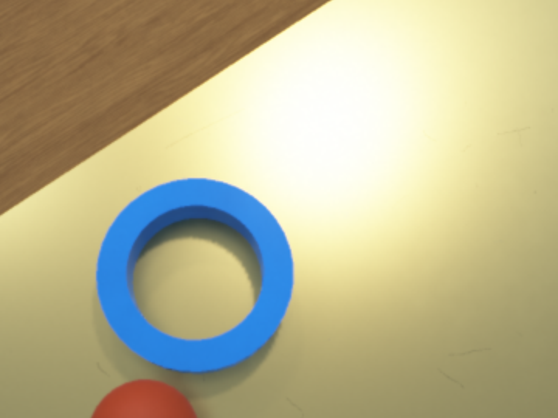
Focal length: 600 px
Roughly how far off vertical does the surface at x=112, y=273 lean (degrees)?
Approximately 90°

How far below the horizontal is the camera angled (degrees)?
Approximately 71°

